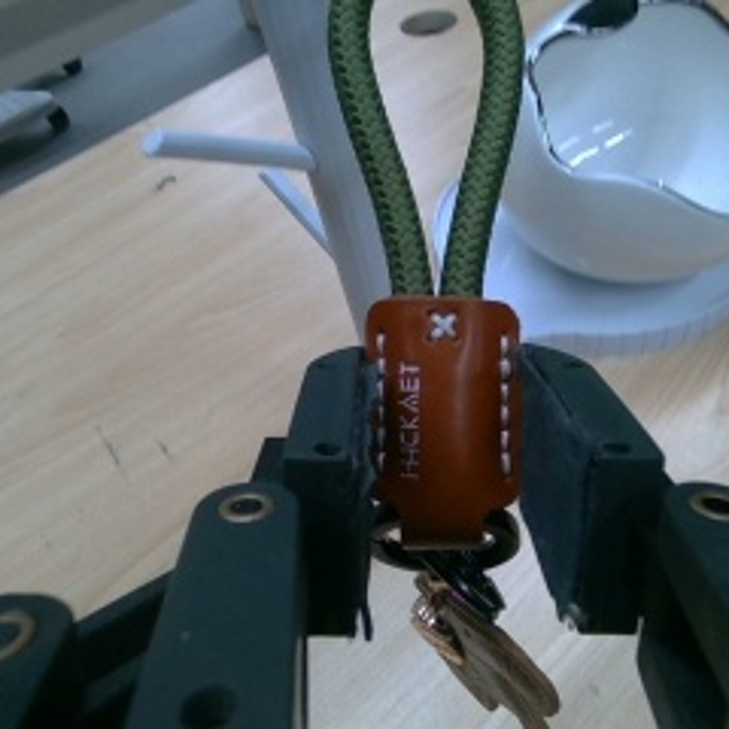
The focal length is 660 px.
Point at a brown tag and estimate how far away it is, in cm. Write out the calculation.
Pixel: (441, 341)
Opposite edges: (440, 300), (450, 546)
Size in pixels = sqrt((450 - 440)**2 + (546 - 300)**2) = 246 px
True size ~ 3.5 cm
Distance = focal length * true size / size in pixels = 660 * 3.5 / 246 = 9.4 cm
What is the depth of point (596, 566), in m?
0.079
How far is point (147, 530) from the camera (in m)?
0.280
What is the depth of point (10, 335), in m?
0.379
